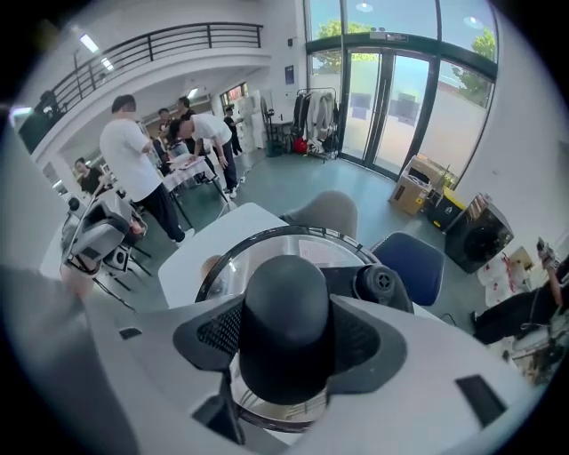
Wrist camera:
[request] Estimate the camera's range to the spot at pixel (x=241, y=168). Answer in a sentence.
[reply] In this image, the depth of the spot at pixel (x=241, y=168) is roughly 10.8 feet.
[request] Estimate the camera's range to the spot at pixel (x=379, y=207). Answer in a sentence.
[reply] In this image, the depth of the spot at pixel (x=379, y=207) is roughly 6.7 feet.
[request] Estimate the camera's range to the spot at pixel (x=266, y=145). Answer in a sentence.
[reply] In this image, the depth of the spot at pixel (x=266, y=145) is roughly 12.9 feet.
